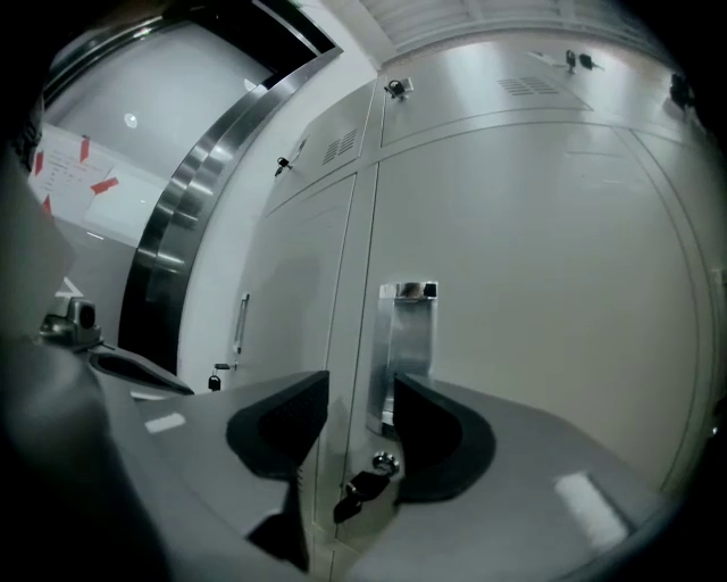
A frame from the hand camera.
In this image, the spot at (307,218) is behind the spot at (350,234) by roughly 6 cm.
The distance from the camera to the spot at (308,288) is 17 cm.
Measured in 3D, the distance from the spot at (350,234) to the spot at (511,201) is 13 cm.
The estimated depth of the spot at (367,376) from the camera is 11 cm.
The offset in depth of the spot at (233,327) relative to the spot at (314,366) is 15 cm.
distance from the spot at (367,376) to the spot at (314,366) is roughly 6 cm
